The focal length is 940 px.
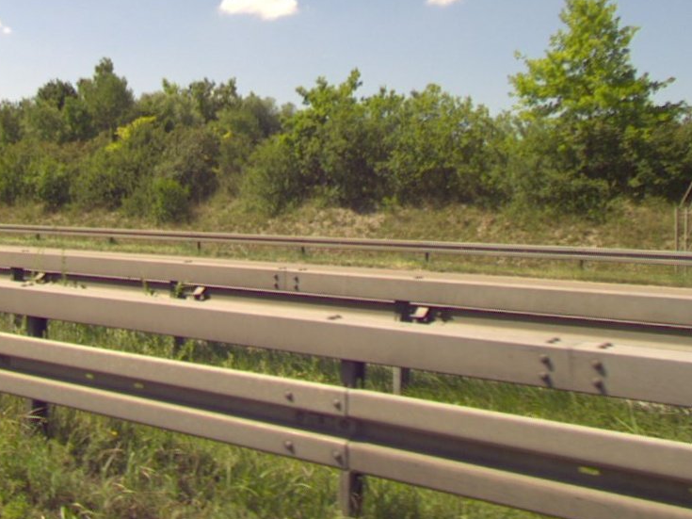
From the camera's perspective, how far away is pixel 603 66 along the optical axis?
3288 centimetres

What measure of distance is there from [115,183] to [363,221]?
13.3 metres

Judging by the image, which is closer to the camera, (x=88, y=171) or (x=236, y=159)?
(x=236, y=159)

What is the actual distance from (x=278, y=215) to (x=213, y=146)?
6.83 m

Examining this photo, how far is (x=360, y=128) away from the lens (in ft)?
118

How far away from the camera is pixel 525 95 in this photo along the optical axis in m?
34.9

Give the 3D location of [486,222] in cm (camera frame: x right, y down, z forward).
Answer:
(458, -124, 3305)

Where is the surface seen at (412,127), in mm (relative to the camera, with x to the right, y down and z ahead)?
(2385, -4746, 35557)

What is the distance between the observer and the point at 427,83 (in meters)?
36.6

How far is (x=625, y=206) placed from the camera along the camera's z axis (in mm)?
31187

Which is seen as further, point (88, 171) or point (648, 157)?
point (88, 171)

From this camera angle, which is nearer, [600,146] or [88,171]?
[600,146]

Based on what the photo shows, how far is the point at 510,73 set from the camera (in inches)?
1359

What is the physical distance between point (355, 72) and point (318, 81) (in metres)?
1.57

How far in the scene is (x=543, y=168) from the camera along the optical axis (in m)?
31.9

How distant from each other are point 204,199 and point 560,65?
15583 millimetres

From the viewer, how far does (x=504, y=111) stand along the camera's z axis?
121 ft

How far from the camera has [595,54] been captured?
107 feet

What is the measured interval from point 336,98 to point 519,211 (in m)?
9.52

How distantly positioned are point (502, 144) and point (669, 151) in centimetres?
522

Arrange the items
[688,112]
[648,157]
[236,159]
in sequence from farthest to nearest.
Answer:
[236,159]
[688,112]
[648,157]

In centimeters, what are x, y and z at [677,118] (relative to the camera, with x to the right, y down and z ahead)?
(1006, -433, 3125)

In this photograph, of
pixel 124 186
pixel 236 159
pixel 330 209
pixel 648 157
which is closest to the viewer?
pixel 648 157
